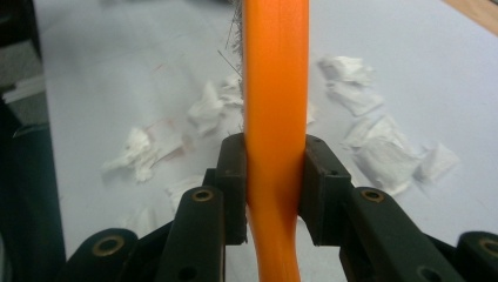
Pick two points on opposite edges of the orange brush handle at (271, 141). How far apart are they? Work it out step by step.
Physical span ≈ 2.1 cm
Edge pixels: (246, 141), (304, 141)
Span in the image = 304 − 246 = 58 px
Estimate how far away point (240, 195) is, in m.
0.077
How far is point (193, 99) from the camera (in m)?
0.264
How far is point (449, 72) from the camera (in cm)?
27.9
